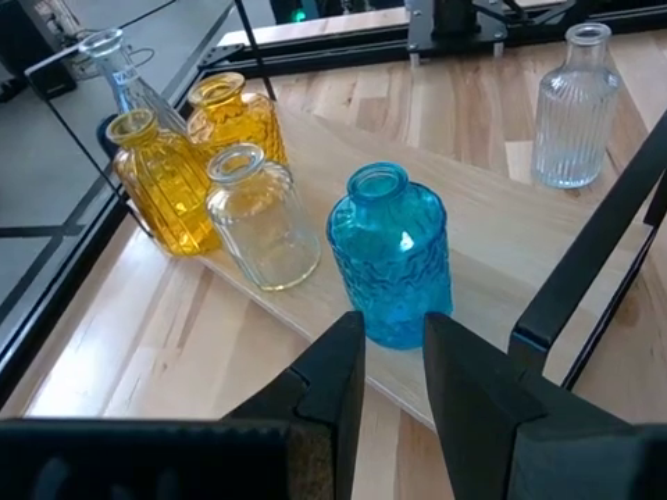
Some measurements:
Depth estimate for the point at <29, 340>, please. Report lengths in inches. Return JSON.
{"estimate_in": 16}
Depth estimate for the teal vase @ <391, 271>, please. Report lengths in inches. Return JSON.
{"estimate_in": 9}
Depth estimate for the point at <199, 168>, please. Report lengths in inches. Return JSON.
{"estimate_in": 14}
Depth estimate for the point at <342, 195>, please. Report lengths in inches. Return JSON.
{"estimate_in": 15}
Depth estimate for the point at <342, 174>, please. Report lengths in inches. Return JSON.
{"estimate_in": 16}
